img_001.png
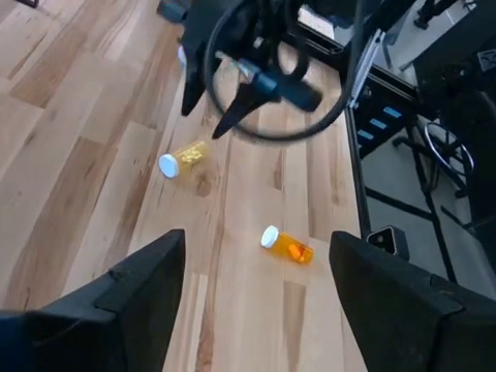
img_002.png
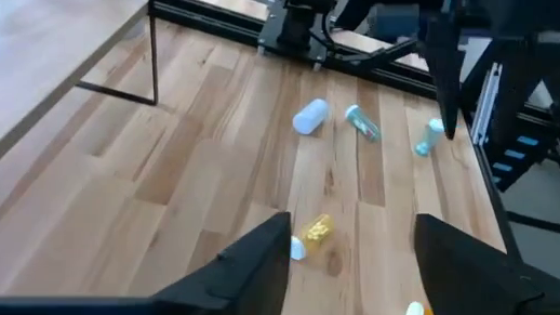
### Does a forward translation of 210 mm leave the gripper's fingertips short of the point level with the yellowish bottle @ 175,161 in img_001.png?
yep

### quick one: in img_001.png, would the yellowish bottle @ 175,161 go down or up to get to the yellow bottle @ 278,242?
down

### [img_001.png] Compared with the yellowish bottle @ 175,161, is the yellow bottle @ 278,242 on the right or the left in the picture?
right

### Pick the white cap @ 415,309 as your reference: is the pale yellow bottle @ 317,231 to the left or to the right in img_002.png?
left

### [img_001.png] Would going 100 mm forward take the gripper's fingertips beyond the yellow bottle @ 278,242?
nope

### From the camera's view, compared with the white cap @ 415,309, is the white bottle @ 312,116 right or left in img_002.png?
left

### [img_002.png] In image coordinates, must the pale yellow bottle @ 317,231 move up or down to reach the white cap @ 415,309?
down

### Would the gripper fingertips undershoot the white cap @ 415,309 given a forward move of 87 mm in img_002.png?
yep

